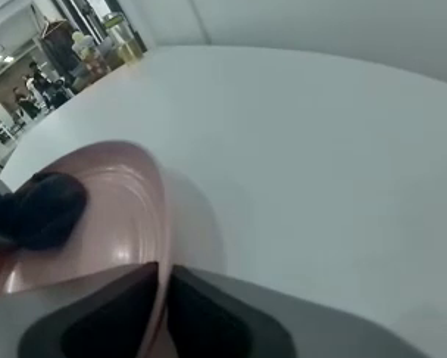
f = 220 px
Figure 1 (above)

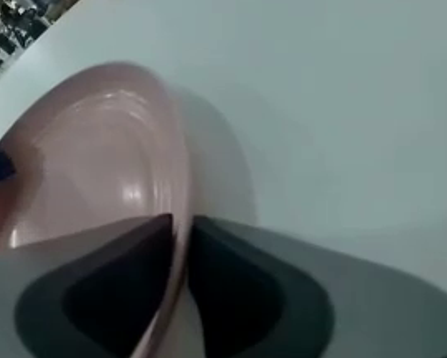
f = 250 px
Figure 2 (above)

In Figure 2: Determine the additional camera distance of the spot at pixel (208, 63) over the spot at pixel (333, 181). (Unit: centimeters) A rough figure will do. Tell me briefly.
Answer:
Around 7 cm deeper.
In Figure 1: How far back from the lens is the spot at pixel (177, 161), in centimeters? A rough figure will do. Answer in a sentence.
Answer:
Its depth is about 22 cm.
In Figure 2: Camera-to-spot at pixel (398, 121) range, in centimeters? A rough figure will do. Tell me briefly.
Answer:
12 cm.
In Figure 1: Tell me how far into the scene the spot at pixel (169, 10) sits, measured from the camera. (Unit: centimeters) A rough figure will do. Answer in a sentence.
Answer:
Its depth is about 53 cm.
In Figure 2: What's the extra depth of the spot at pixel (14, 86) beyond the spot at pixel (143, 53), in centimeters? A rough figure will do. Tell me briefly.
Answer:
Close to 17 cm.
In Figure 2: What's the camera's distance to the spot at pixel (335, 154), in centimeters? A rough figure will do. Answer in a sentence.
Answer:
The spot at pixel (335, 154) sits about 13 cm away.
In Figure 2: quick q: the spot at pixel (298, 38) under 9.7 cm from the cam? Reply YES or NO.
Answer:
NO
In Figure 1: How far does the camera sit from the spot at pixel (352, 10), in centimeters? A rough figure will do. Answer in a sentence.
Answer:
It's 26 cm away.
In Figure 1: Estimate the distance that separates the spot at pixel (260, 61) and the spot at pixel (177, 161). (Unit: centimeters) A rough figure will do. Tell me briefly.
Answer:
Somewhere around 22 cm.
